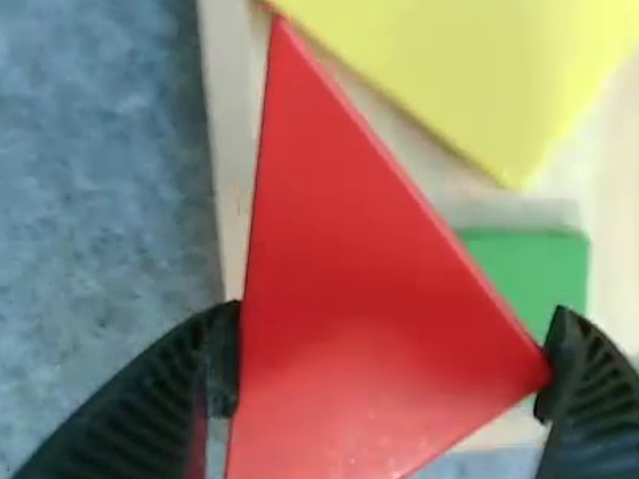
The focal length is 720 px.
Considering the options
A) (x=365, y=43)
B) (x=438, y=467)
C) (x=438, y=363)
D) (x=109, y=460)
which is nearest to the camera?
(x=109, y=460)

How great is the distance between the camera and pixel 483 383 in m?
0.110

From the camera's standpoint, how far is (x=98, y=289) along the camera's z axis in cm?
15.6

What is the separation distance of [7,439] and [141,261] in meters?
0.049

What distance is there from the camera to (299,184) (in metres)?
0.102

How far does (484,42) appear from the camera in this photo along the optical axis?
0.143 metres

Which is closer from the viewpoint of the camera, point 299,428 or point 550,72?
point 299,428

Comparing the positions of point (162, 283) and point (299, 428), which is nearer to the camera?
point (299, 428)

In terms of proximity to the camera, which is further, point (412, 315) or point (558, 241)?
point (558, 241)

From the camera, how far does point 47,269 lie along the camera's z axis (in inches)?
6.06

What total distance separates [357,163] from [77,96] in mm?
75

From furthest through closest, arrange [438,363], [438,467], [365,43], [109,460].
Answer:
1. [438,467]
2. [365,43]
3. [438,363]
4. [109,460]

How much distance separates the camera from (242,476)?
12.0 centimetres

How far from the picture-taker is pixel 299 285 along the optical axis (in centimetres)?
10.8

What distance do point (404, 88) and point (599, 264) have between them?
0.060 metres

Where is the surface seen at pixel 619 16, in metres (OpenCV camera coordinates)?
(0.061, -0.045, 0.143)

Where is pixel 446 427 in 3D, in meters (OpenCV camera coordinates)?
(0.019, 0.029, 0.112)

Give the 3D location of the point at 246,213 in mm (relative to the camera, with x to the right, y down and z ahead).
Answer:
(-15, -5, 146)

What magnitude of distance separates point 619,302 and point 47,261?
0.125m

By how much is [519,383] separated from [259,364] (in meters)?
0.039

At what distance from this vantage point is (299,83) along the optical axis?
98 millimetres

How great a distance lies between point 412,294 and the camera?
0.348 ft

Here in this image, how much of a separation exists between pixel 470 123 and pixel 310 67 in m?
0.058
